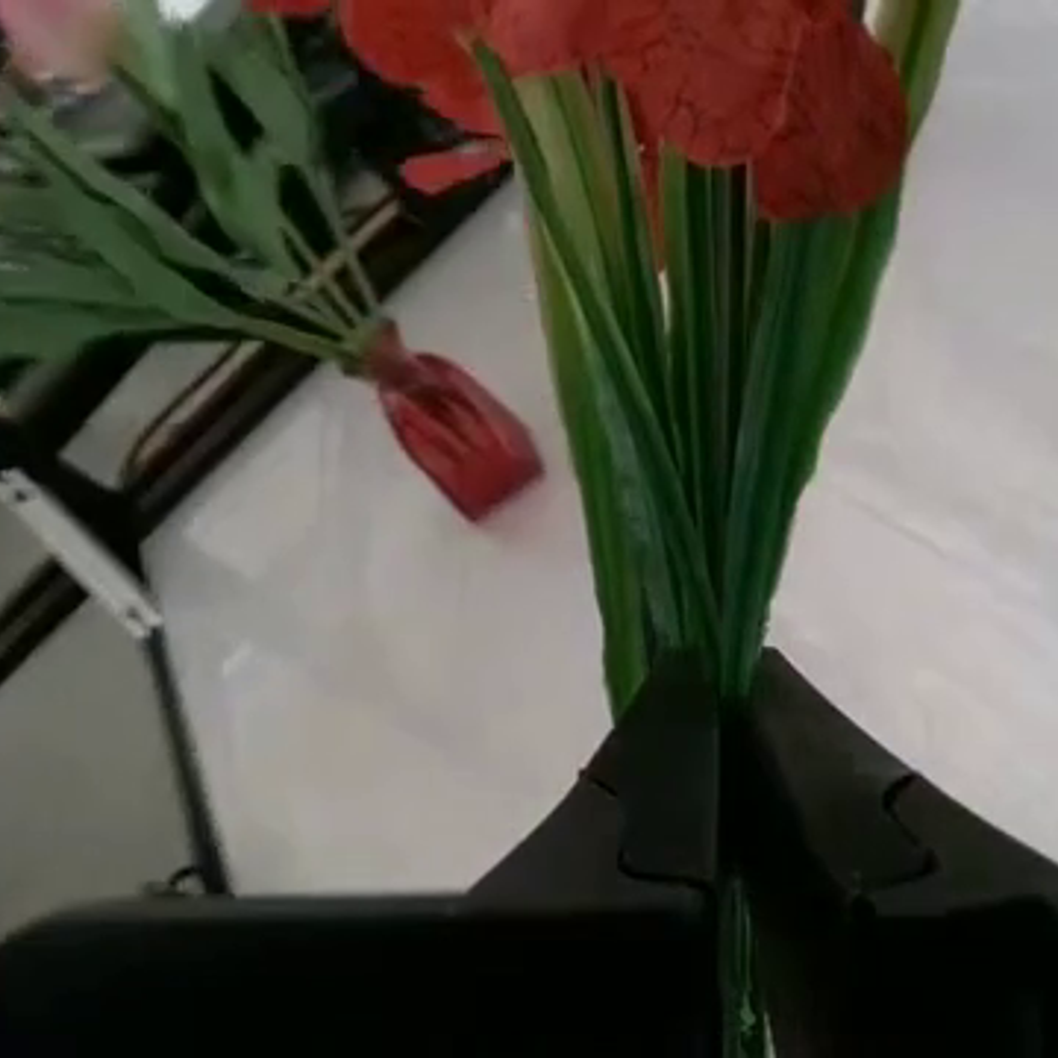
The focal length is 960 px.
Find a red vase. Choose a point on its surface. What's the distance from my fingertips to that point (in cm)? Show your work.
Where the fingertips would meet: at (726, 696), depth ~ 10.9 cm
Red vase: at (462, 439), depth ~ 50.8 cm
Ahead = object depth - fingertip depth = 50.8 - 10.9 = 39.9 cm
Right of the fingertips ~ -10.2 cm
Down from the fingertips ~ -6.9 cm
Total distance = sqrt(ahead**2 + right**2 + down**2) = sqrt(39.9**2 + (-10.2)**2 + (-6.9)**2) = 41.8 cm
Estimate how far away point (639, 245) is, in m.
0.09
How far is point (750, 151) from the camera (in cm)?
8.5
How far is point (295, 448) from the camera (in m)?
0.71
